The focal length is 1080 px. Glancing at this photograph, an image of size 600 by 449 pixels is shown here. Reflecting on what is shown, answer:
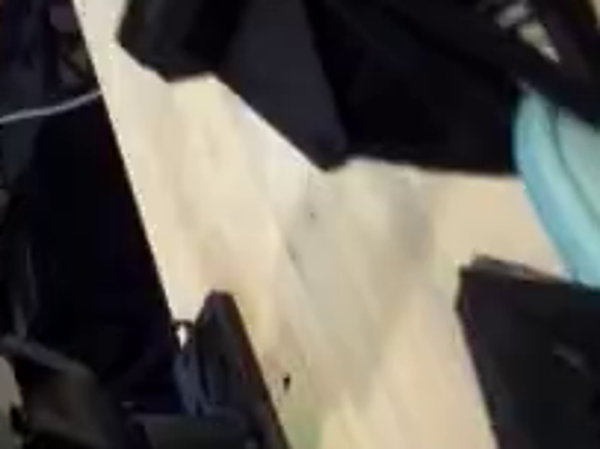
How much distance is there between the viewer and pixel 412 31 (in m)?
0.28

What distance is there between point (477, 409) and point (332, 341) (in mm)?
106

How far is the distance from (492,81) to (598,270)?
0.226 ft

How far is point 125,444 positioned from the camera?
0.48 meters

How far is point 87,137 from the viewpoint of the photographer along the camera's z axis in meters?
1.85

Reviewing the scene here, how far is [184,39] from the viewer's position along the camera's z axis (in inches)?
11.57

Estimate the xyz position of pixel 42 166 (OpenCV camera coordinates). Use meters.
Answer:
(-0.468, -0.105, 1.930)

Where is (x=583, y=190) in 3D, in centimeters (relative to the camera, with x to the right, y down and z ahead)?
(6.0, -0.7, 23.8)

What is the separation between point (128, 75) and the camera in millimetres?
757

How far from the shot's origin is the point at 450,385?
42.0cm

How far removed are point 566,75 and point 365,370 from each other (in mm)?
238

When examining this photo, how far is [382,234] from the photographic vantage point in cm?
46.7

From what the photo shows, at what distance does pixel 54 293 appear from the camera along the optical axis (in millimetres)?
1768

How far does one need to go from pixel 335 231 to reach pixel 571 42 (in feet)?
0.84

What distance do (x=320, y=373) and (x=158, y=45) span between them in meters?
0.24

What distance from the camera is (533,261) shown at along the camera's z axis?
1.258 feet

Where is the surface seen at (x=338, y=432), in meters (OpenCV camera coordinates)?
(0.016, 0.093, 0.488)

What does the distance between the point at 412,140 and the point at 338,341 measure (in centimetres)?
22.2
